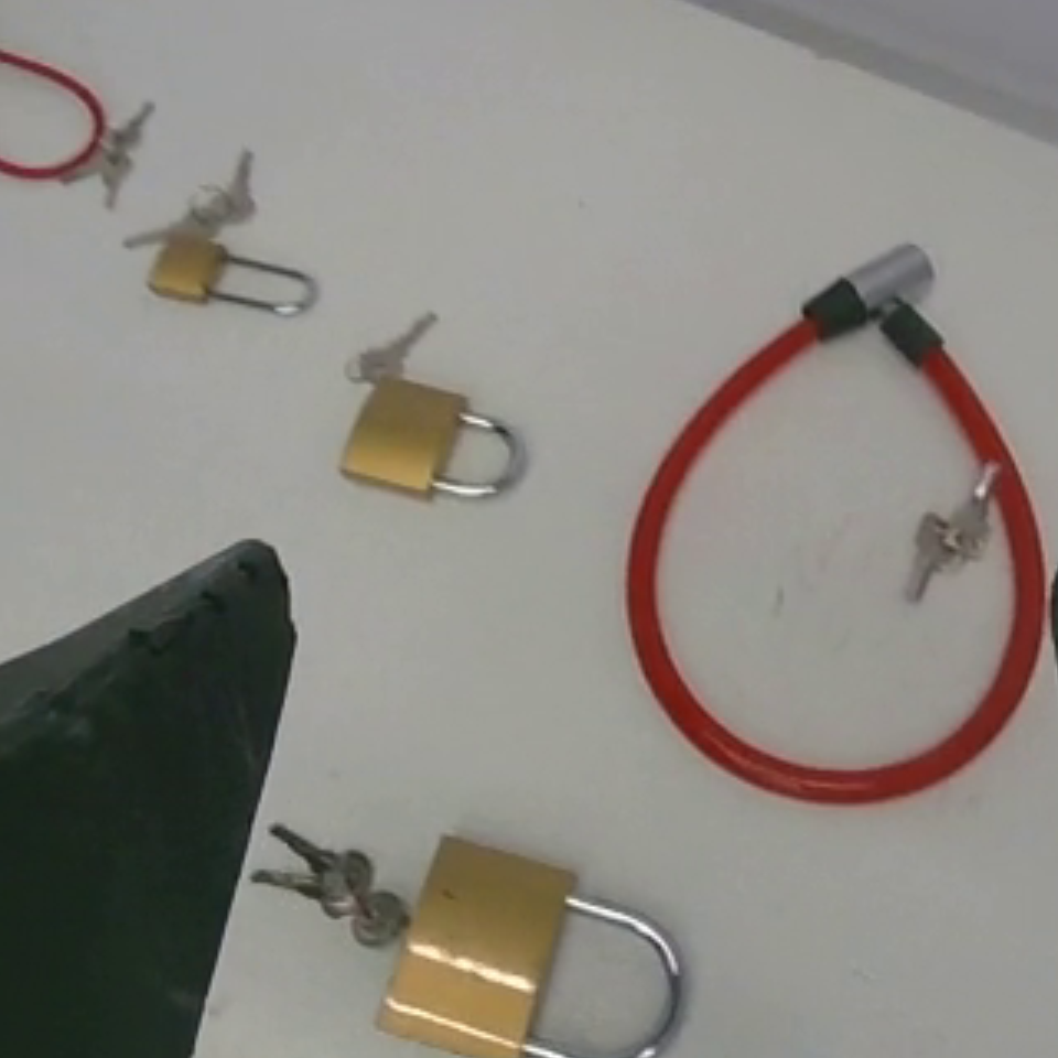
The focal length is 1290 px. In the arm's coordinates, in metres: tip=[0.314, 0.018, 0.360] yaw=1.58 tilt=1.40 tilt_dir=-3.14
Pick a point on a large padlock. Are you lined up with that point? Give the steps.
Large padlock: pixel (497, 947)
Going straight down, the gripper lands at: (654, 955)
Gap right in the picture ≈ -0.054 m
Gap up in the picture ≈ -0.001 m
Picture right, in the arm's axes = (cos(yaw), sin(yaw)) = (cos(1.58), sin(1.58)) = (-0.009, 1.000)
Picture up, in the arm's axes = (-sin(yaw), cos(yaw)) = (-1.000, -0.009)
Move = gap right · picture right + gap up · picture up = -0.054 · (-0.009, 1.000) + (-0.001) · (-1.000, -0.009) = (0.001, -0.054) m
New position = tip + move = (0.314, 0.018) + (0.001, -0.054) = (0.315, -0.036) m
Length of the move = √(0.001² + (-0.054)²) = 0.054 m
Lined up (within 0.02 m)? 0.054 ≥ 0.02, so no
